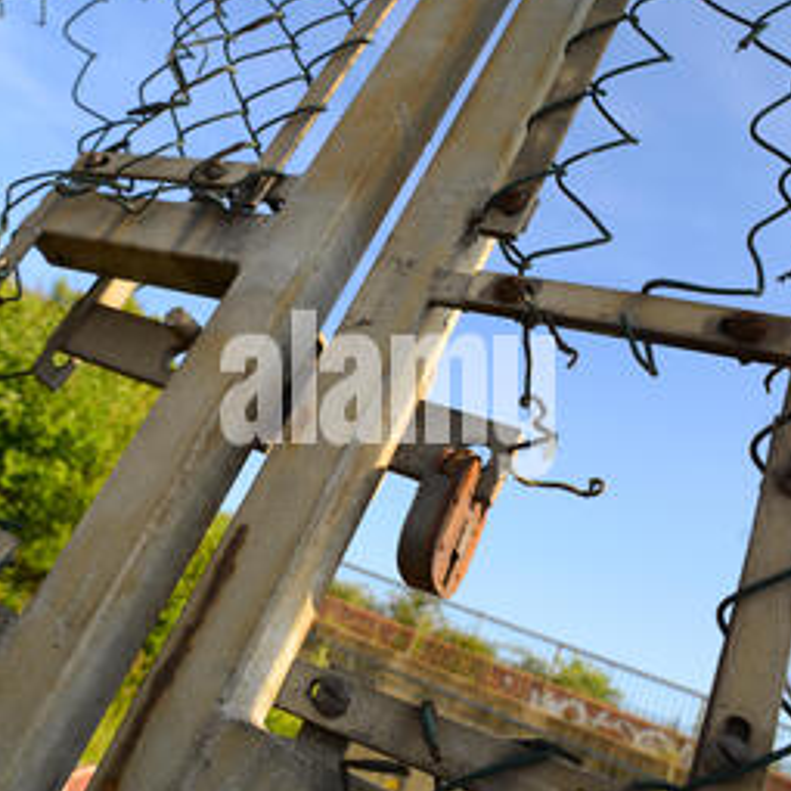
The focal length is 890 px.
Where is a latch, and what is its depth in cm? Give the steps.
Location: (448, 494)
Endpoints: (426, 590), (469, 414)
Size in pixels = √((469 - 426)² + (590 - 414)²) = 181 px
Real size ≈ 8.9 cm
Distance = focal length · real size / size in pixels = 890 · 8.9 / 181 = 43.8 cm
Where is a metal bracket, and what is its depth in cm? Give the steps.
Location: (181, 175)
Endpoints: (72, 165), (293, 178)
Size in pixels = √((293 - 72)² + (178 - 165)²) = 221 px
Real size ≈ 13.6 cm
Distance = focal length · real size / size in pixels = 890 · 13.6 / 221 = 54.8 cm
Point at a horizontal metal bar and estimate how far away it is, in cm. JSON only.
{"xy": [469, 755], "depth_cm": 36.9}
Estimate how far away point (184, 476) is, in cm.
44.3
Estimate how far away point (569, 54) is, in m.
0.531
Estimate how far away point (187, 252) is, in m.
0.523
